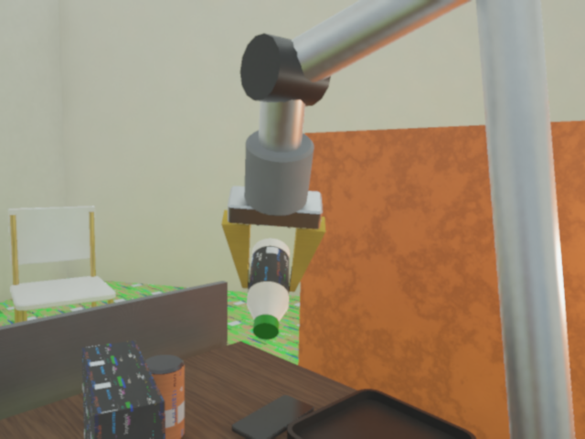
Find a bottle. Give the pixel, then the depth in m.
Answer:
[269, 286], 0.563 m

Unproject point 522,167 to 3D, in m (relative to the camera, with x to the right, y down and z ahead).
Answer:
(0.162, -0.036, 0.344)

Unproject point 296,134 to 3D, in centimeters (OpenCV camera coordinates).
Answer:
(0.3, -7.9, 44.5)

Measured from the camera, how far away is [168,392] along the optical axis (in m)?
0.703

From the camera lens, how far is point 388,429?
786mm

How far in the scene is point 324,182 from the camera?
123.3 centimetres

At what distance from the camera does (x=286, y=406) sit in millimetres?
833

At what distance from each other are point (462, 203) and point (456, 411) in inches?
17.48

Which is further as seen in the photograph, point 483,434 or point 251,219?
point 483,434

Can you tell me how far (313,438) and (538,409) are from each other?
477 mm

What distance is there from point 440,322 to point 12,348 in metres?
0.852

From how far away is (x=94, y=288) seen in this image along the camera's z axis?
2.323 metres

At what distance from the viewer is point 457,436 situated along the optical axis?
0.769 metres

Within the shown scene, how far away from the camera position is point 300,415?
0.805m

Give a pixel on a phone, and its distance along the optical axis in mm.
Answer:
(271, 418), 792 mm

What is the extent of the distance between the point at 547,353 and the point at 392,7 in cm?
27.8

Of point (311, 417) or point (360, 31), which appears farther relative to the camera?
point (311, 417)

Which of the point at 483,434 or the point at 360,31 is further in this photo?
the point at 483,434

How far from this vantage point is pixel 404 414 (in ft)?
2.737
